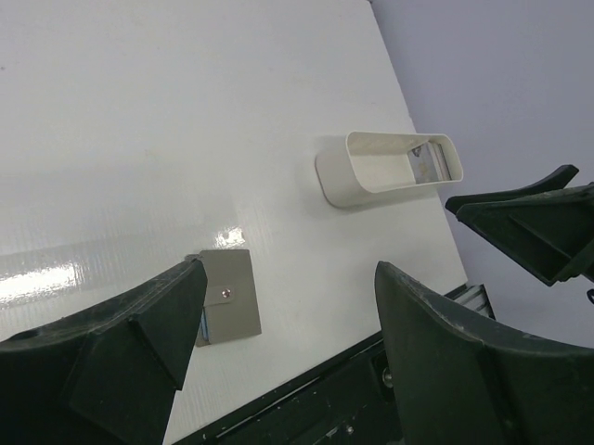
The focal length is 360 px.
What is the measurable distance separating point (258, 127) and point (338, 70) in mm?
267

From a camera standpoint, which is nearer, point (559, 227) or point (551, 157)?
point (559, 227)

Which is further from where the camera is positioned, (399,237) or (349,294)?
(399,237)

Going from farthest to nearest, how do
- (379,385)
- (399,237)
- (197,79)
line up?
1. (399,237)
2. (379,385)
3. (197,79)

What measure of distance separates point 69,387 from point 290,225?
465 millimetres

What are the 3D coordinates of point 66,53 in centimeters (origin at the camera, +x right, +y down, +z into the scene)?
(-26.0, -19.1, 40.1)

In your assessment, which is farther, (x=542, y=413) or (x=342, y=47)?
(x=342, y=47)

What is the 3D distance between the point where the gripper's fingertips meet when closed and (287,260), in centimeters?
35.9

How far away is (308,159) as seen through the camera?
0.587 m

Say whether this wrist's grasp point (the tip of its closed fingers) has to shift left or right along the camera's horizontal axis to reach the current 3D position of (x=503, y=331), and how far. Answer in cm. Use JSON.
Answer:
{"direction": "right", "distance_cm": 4.9}

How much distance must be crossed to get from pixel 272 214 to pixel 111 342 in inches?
17.18

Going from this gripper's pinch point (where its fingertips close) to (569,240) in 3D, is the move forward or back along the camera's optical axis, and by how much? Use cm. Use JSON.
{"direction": "forward", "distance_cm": 9.5}

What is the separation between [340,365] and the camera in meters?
0.518

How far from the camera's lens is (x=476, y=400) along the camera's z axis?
0.062 m

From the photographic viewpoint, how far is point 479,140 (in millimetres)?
778

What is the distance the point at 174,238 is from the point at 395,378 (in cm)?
35.1

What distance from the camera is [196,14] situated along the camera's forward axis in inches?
20.88

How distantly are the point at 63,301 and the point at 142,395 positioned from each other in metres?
0.304

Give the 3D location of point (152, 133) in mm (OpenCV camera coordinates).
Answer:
(-177, -110, 437)

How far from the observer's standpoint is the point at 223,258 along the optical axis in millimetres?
432

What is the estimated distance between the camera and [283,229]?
51.8 cm

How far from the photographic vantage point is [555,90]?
66.2 centimetres

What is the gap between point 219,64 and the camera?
0.530 meters

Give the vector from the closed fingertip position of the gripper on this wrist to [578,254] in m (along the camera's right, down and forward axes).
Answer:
(0.192, 0.004, 0.089)

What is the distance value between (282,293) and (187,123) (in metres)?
0.255

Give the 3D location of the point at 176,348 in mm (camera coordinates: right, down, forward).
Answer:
(-39, 40, 117)

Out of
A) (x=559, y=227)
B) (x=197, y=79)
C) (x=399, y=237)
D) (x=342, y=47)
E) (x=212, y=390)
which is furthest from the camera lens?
(x=342, y=47)
